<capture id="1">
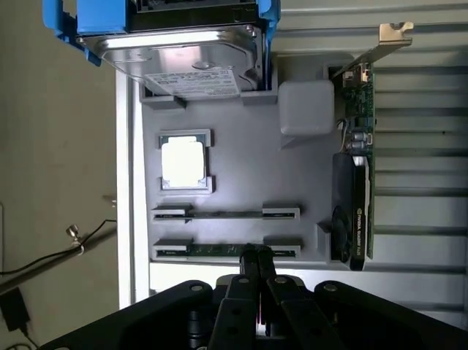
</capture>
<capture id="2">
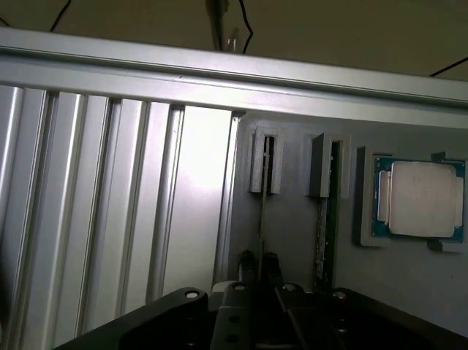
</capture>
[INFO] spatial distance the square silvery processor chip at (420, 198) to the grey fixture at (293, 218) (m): 0.071
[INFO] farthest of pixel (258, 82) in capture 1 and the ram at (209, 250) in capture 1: ram at (209, 250) in capture 1
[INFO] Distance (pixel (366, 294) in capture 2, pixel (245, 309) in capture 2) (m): 0.112
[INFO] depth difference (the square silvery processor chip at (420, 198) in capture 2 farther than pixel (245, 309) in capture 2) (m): 0.069
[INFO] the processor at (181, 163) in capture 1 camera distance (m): 0.285
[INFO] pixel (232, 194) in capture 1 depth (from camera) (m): 0.295
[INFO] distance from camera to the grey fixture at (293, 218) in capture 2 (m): 0.172
